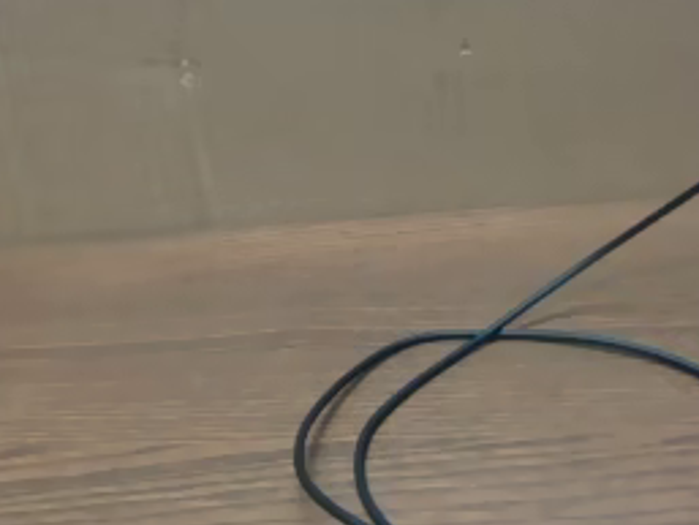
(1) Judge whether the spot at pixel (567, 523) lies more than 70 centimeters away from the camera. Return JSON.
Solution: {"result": false}
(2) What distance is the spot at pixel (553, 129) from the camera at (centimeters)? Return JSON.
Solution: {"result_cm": 58.2}
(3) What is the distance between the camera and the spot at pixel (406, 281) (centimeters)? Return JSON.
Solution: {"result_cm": 53.0}
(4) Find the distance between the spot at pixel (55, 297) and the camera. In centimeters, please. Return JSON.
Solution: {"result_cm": 56.4}
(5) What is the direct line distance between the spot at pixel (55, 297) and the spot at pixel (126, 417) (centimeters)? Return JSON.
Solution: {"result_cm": 15.8}
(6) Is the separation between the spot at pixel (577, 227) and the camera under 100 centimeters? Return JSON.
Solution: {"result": true}
